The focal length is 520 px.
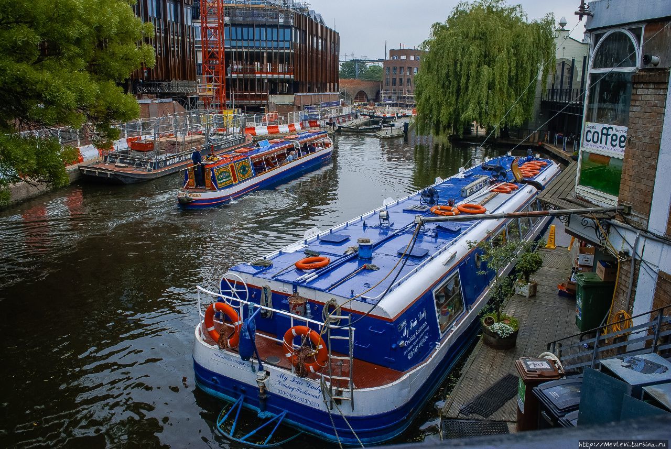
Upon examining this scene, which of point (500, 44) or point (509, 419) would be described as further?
point (500, 44)

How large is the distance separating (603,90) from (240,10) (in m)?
70.1

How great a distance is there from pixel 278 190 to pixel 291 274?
19.8 metres

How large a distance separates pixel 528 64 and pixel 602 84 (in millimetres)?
33024

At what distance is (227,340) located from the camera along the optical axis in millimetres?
9445

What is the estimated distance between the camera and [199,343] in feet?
32.0

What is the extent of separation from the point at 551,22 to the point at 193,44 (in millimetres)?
34616

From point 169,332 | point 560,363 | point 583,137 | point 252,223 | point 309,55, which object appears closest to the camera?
point 560,363

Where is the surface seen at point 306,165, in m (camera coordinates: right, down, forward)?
(-1.98, -4.06, 35.78)

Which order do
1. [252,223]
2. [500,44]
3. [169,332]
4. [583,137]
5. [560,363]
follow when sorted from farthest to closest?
[500,44] → [252,223] → [169,332] → [583,137] → [560,363]

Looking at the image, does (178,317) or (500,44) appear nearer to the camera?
(178,317)

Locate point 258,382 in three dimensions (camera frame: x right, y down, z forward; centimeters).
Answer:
(-132, 271, 884)

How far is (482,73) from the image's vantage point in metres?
39.1

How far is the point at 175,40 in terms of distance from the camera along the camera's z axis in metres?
50.5

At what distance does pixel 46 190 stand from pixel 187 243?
37.3 feet

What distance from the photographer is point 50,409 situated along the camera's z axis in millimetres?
9789

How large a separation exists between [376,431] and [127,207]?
19.2m

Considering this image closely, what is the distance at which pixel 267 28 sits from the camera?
7088 cm

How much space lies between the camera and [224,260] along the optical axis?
1766 cm

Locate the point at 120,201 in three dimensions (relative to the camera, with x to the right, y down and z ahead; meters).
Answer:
(-10.47, -1.13, 25.25)

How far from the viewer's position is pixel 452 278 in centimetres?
1101

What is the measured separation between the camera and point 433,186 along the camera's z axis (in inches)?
688
